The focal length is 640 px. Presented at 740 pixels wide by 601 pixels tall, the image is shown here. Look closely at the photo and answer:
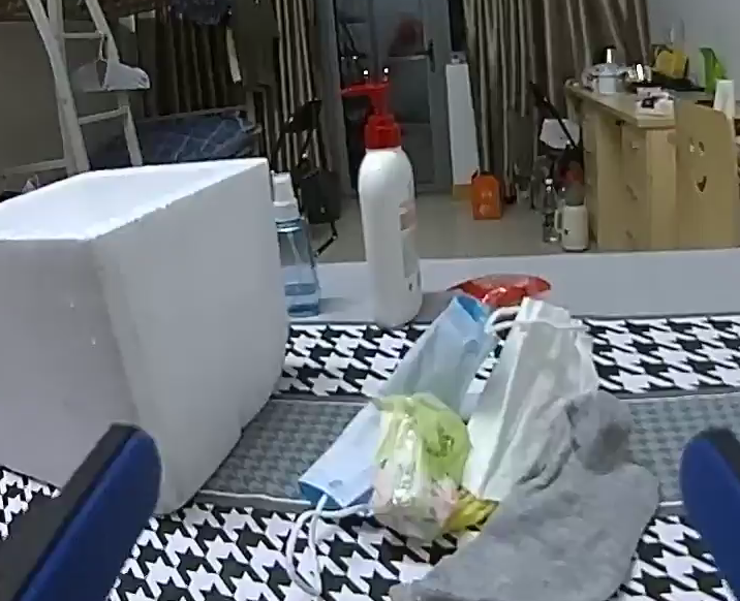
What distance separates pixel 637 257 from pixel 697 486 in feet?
1.888

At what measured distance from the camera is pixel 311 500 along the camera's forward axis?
32.2cm

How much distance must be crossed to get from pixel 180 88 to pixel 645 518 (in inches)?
171.01

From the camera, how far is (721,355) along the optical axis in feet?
1.370

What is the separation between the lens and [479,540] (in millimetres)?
288

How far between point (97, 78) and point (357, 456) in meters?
2.237

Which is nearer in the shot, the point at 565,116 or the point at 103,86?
the point at 103,86

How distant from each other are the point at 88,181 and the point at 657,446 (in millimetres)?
432

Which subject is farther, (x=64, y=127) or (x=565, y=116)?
(x=565, y=116)

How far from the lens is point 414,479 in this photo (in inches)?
11.12

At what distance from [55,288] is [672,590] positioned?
0.318 m

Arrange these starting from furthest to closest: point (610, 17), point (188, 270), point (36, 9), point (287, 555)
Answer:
point (610, 17), point (36, 9), point (188, 270), point (287, 555)

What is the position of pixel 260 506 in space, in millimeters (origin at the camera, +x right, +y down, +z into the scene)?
(-61, 114, 336)

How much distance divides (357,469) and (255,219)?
0.173m

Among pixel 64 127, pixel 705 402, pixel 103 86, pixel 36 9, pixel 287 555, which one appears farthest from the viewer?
pixel 103 86

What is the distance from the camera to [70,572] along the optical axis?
7.9 cm

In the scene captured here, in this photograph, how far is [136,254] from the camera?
291 mm

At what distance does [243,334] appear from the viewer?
0.393 metres

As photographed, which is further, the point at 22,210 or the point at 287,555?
the point at 22,210

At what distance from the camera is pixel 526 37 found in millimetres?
3570

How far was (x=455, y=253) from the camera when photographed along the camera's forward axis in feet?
9.997

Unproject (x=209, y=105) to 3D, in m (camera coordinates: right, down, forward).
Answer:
(-1.108, -1.302, 4.076)

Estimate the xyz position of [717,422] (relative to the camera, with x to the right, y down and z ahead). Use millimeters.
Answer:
(212, 79, 345)
